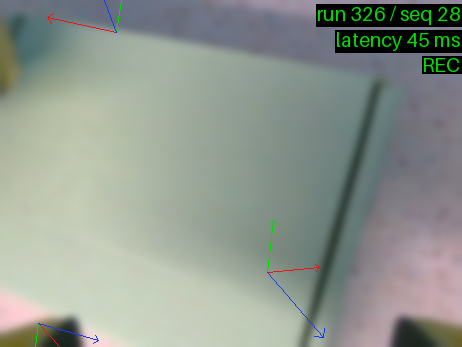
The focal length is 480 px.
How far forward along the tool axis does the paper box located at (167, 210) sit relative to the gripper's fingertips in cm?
~6 centimeters
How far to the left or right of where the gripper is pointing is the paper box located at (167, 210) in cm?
2 centimeters left
